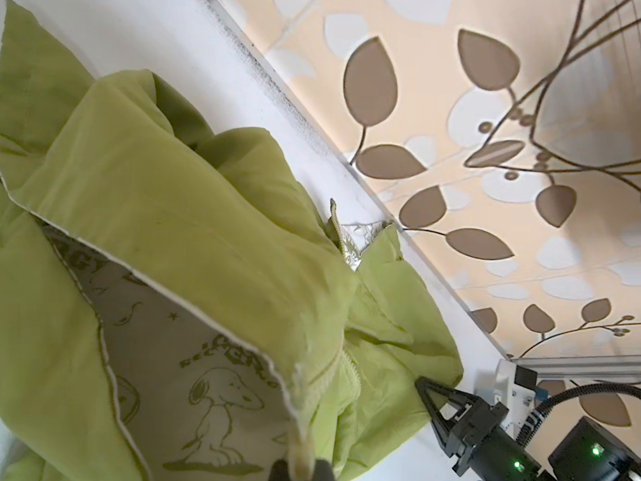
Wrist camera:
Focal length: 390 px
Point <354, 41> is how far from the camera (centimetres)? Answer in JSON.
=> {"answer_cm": 48.5}
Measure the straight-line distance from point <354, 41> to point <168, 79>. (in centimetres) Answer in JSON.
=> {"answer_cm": 22.6}
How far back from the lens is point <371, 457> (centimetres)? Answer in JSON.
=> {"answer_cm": 47.2}
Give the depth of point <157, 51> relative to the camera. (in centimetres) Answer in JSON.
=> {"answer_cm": 38.7}
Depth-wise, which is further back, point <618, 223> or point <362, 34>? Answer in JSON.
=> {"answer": "point <618, 223>"}
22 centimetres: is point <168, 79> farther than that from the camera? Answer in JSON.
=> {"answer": true}
